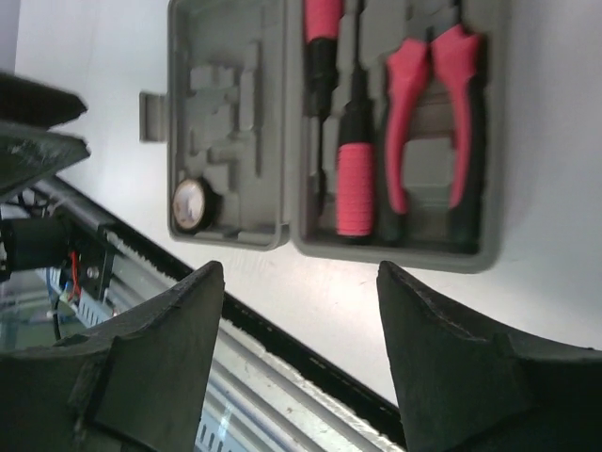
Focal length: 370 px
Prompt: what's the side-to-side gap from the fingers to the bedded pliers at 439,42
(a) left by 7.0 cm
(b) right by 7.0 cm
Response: (b)

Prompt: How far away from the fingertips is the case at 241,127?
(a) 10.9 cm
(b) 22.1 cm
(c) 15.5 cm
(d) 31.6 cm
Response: (c)

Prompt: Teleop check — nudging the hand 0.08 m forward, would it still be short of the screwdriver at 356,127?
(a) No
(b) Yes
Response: (b)

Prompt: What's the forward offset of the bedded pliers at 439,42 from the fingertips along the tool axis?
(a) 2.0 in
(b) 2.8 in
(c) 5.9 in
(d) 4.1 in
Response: (d)

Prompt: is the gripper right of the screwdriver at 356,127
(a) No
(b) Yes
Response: (a)

